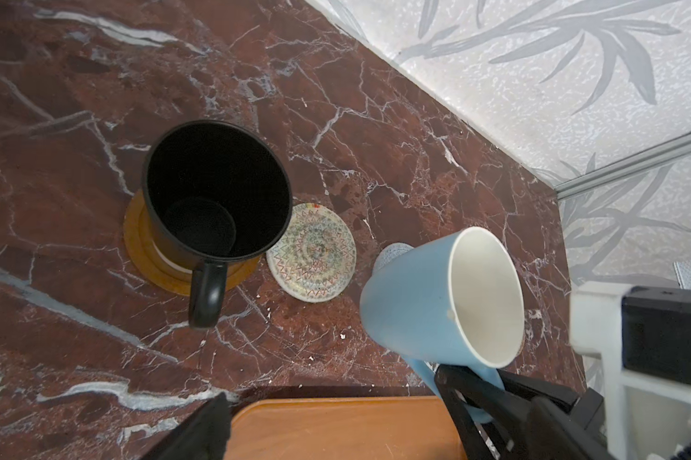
Figure out whether the brown wooden coaster @ (137, 245) lies left or right of the hand. Tell me briefly.
Left!
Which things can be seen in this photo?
Two mugs, some round coasters, part of an orange-brown tray-like object and a robot gripper can be seen on or above a marbled surface beside a patterned wall.
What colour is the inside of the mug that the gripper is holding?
Cream or off-white
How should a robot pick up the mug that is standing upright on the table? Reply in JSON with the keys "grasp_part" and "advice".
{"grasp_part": "handle", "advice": "Close the gripper firmly around the handle, keep the mug upright and lift it straight up."}
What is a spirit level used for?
A spirit level is used to check whether a surface is perfectly horizontal or vertical.
